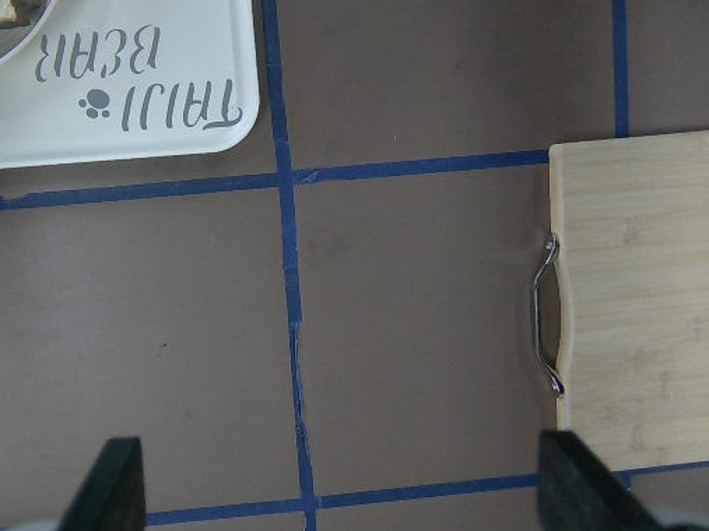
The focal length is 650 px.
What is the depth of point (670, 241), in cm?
44.9
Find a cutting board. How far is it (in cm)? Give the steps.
Pixel: (641, 206)
Edge pixels: (640, 137), (650, 466)
Size in the image = sqrt((650 - 640)**2 + (466 - 137)**2) = 329 px
Actual size ~ 23.8 cm
Distance from the camera = focal length * actual size / size in the image = 650 * 23.8 / 329 = 47.0 cm
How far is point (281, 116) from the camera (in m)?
0.441
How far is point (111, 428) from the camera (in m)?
0.460
